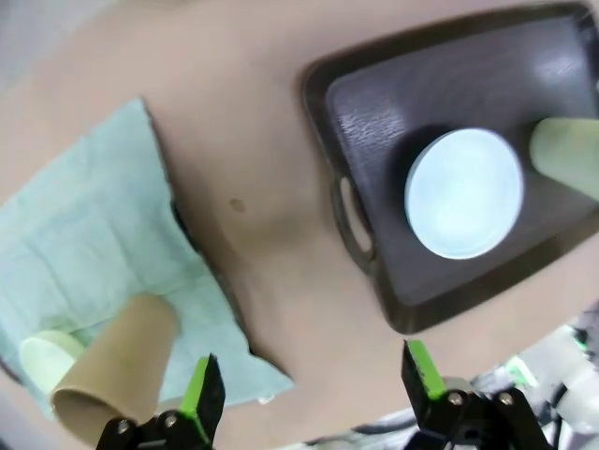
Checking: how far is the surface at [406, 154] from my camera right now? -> 290 mm
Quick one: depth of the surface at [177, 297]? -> 313 mm
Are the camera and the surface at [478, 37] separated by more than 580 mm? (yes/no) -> no
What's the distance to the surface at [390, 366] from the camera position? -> 405 mm
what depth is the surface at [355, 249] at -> 315 mm
